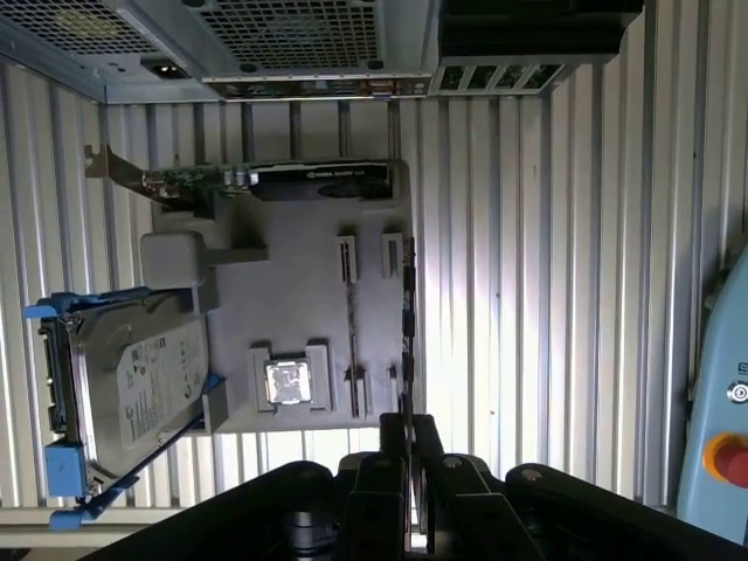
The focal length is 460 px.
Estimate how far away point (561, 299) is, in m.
0.372
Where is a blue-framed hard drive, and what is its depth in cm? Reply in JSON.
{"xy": [130, 387], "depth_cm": 26.9}
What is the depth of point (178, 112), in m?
0.365
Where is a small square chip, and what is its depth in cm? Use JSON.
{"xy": [289, 381], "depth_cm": 36.6}
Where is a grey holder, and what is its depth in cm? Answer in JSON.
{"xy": [282, 293], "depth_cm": 37.0}
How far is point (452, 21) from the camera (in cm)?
21.4
